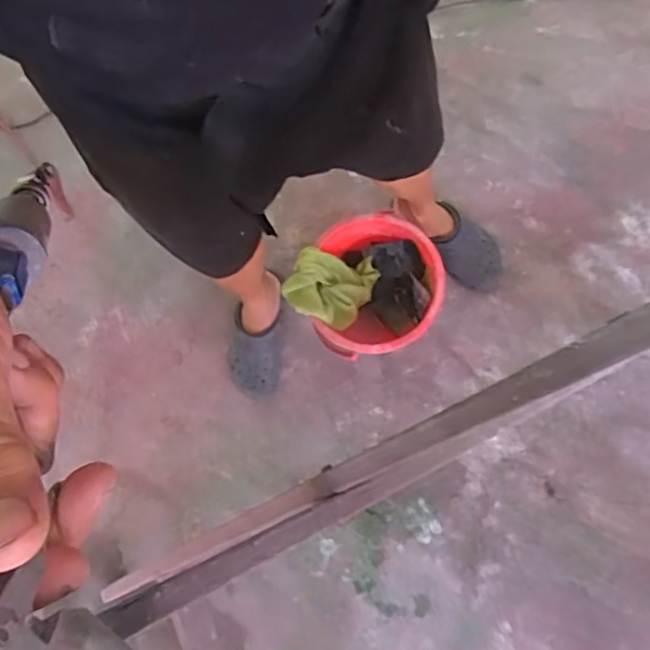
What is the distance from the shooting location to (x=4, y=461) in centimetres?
18.4

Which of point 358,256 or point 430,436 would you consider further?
point 358,256

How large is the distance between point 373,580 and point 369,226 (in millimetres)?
683

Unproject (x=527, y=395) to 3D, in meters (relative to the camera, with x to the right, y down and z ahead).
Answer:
(0.157, 0.054, 0.493)

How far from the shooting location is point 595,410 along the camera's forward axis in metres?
1.25

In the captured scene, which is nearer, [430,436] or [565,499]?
[430,436]

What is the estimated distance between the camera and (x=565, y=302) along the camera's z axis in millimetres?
1286

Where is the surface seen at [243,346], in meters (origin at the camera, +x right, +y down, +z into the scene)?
(-0.165, 0.043, 1.302)

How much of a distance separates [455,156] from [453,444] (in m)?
0.81

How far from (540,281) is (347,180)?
466 millimetres

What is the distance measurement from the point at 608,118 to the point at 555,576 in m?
0.96

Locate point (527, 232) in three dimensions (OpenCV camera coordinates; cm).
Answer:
(43.1, -19.9, 133.6)

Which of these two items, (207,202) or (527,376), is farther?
(207,202)

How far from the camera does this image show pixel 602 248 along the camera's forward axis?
1.31m

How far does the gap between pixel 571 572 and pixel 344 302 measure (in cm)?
65.7

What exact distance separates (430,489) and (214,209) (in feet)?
2.79

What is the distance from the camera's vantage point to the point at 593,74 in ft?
4.60

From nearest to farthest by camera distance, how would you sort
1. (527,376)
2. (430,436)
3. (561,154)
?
(527,376) → (430,436) → (561,154)

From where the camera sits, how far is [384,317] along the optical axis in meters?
1.21

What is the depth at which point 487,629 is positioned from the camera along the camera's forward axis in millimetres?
1226

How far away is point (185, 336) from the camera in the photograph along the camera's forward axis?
138.4cm

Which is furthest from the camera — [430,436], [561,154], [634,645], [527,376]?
[561,154]

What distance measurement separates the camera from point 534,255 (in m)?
1.33
